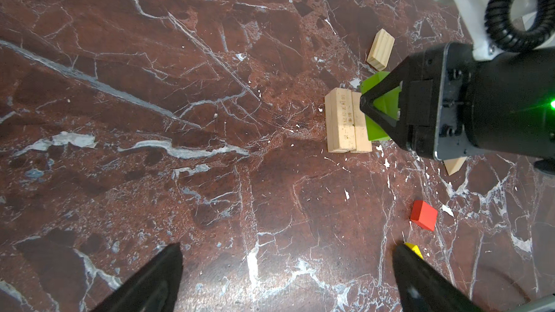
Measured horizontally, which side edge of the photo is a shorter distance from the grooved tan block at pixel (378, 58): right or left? right
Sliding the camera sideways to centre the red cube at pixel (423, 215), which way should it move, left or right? right
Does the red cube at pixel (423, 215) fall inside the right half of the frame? yes
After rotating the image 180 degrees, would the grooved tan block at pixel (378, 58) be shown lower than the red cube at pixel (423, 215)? yes
